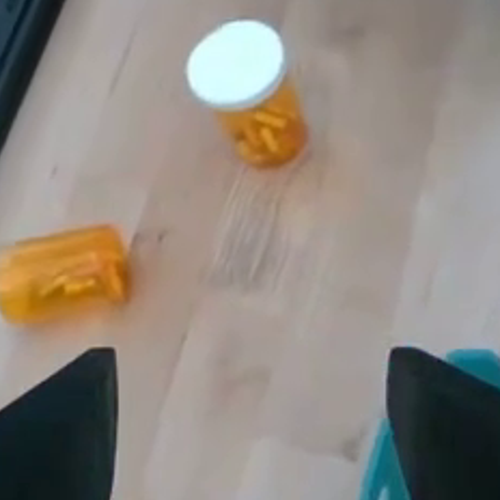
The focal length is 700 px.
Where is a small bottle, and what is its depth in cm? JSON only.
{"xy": [238, 61], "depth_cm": 30.7}
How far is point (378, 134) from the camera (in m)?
0.343
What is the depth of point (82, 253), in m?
0.342
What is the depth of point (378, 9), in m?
0.371
